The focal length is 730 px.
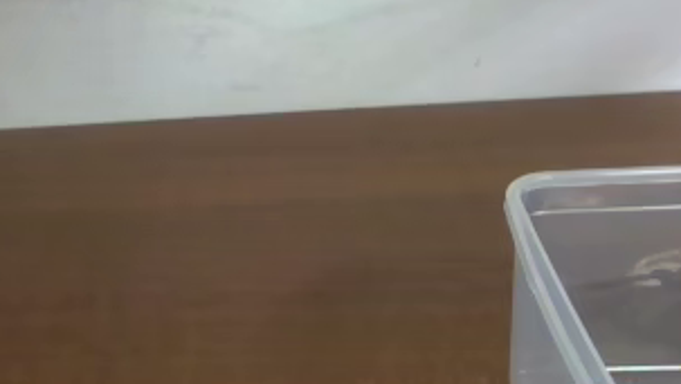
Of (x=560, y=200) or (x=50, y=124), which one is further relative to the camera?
(x=50, y=124)

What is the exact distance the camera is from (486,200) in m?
0.49

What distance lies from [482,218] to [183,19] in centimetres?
28.3

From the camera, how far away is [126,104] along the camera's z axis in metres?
0.60

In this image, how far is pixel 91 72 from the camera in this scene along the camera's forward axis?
588mm

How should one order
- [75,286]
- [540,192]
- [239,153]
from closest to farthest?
[540,192], [75,286], [239,153]

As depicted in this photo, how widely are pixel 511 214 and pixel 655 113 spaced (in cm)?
36.4

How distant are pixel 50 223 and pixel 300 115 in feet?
0.76

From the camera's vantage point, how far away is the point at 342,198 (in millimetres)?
492

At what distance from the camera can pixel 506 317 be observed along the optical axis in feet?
1.27

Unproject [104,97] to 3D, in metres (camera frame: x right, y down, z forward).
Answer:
(-0.200, -0.081, 0.598)

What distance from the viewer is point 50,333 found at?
368 mm

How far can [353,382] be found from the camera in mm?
343

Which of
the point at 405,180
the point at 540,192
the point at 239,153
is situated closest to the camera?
the point at 540,192

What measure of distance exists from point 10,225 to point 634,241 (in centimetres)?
37.0

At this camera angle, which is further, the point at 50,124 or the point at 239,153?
the point at 50,124

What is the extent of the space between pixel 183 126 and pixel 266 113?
7.1 cm

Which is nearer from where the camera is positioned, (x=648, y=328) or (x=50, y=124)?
(x=648, y=328)

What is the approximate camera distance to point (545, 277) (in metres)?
0.25

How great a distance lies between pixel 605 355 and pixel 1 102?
0.50 meters

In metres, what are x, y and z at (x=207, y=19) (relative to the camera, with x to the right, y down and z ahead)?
(-0.107, -0.139, 0.578)

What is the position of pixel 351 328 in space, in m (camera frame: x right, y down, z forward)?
(0.004, 0.070, 0.377)

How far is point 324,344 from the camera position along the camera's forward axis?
366 mm
